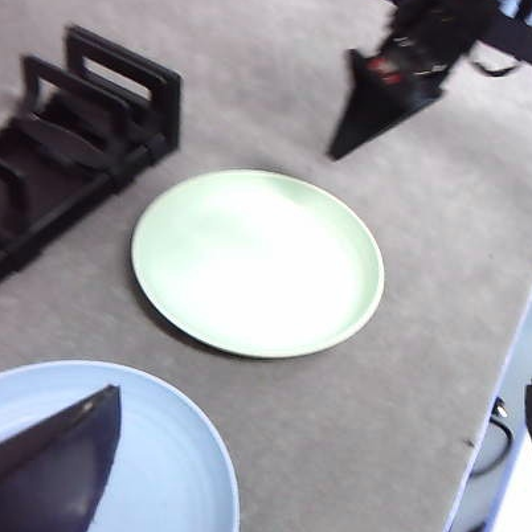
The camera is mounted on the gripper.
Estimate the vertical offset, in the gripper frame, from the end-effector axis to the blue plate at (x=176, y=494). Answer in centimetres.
17.9 down
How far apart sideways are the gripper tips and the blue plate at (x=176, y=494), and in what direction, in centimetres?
9.0 to the left
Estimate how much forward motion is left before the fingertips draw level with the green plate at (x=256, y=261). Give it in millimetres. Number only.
366
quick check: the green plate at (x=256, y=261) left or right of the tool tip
left
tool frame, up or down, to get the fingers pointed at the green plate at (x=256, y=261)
down
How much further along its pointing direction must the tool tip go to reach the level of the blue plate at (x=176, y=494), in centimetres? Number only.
18.4
